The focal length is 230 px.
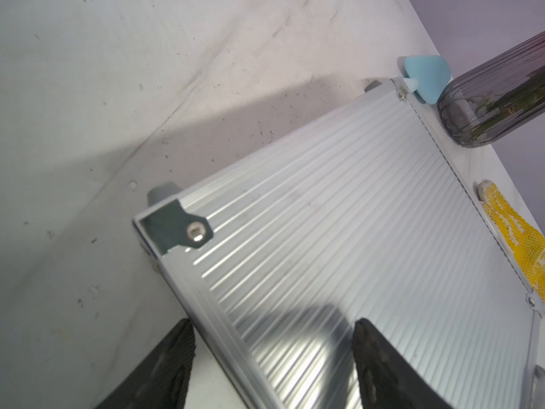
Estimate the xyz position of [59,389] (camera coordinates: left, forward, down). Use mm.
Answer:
(90, 100, 74)

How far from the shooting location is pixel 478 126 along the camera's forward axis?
12.37 inches

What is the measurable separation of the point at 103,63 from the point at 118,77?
11 millimetres

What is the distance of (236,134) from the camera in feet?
0.563

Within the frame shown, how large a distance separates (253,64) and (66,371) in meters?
0.218

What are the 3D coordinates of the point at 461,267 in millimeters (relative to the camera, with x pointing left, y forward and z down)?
(-125, 149, 39)

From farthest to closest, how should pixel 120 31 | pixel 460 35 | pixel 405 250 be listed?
pixel 460 35
pixel 120 31
pixel 405 250

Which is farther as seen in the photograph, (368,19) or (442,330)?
(368,19)

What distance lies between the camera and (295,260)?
0.095 metres

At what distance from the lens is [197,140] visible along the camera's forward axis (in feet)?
0.515

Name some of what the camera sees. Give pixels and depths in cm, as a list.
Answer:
- silver aluminium case (344,230): 11.2 cm

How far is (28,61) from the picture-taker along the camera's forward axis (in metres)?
0.126

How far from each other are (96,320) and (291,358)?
94 millimetres

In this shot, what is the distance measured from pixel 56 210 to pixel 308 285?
0.413 ft

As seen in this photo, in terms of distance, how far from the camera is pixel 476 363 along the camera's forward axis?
0.420 ft

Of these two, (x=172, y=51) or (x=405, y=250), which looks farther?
(x=172, y=51)

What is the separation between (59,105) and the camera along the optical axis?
0.127 m

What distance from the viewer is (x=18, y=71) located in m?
0.123
